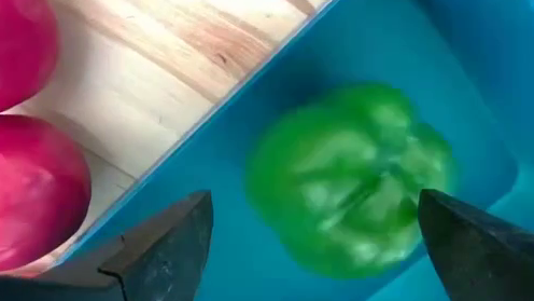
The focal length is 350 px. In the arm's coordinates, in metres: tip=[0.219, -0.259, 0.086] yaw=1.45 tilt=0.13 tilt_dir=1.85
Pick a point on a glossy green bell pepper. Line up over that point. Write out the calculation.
Glossy green bell pepper: pixel (348, 156)
Where the gripper would land: (306, 178)
Offset right in the image ≈ 0.015 m
Offset up in the image ≈ 0.008 m
Image right, in the arm's axes = (cos(yaw), sin(yaw)) = (cos(1.45), sin(1.45)) = (0.121, 0.993)
Image up, in the arm's axes = (-sin(yaw), cos(yaw)) = (-0.993, 0.121)
Move = offset right * image right + offset up * image up = 0.015 * (0.121, 0.993) + 0.008 * (-0.993, 0.121) = (-0.006, 0.016) m
Goal = tip + move = (0.219, -0.259) + (-0.006, 0.016) = (0.213, -0.243) m
Distance to move = sqrt((-0.006)^2 + 0.016^2) = 0.017 m
Lined up already (within 0.02 m)? 0.017 < 0.02, so yes
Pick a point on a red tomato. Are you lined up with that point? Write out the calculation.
Red tomato: pixel (13, 181)
Where the gripper would land: (306, 178)
Offset right in the image ≈ -0.111 m
Offset up in the image ≈ -0.002 m
Image right, in the arm's axes = (cos(yaw), sin(yaw)) = (cos(1.45), sin(1.45)) = (0.121, 0.993)
Image up, in the arm's axes = (-sin(yaw), cos(yaw)) = (-0.993, 0.121)
Move = offset right * image right + offset up * image up = -0.111 * (0.121, 0.993) + (-0.002) * (-0.993, 0.121) = (-0.011, -0.110) m
Goal = tip + move = (0.219, -0.259) + (-0.011, -0.110) = (0.208, -0.369) m
Distance to move = sqrt((-0.011)^2 + (-0.110)^2) = 0.111 m
Lined up (within 0.02 m)? 0.111 >= 0.02, so no
